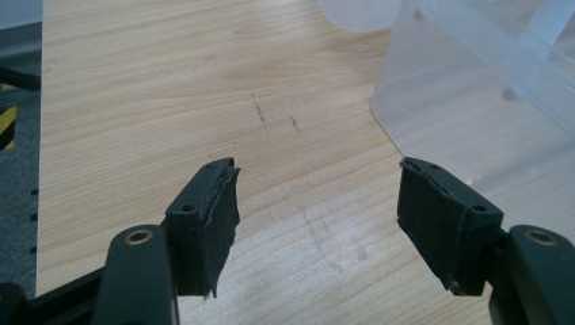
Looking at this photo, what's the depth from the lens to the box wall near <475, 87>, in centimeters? about 13.3 centimetres
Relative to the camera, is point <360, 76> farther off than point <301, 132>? yes
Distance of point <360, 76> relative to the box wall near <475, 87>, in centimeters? about 11.6 centimetres
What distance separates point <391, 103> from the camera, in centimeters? about 19.6 centimetres
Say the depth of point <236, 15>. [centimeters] about 28.3 centimetres
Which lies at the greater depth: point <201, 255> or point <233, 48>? point <233, 48>
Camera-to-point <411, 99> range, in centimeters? about 17.8 centimetres
